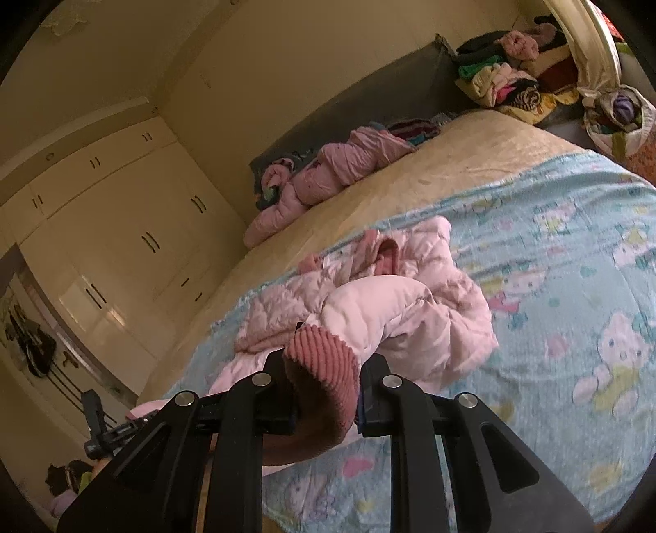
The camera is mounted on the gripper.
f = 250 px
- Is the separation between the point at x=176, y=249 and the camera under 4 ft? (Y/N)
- N
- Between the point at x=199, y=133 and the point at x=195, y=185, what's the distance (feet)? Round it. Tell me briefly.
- roughly 2 ft
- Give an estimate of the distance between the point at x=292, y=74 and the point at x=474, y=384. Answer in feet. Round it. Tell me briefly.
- Best guess: 8 ft.
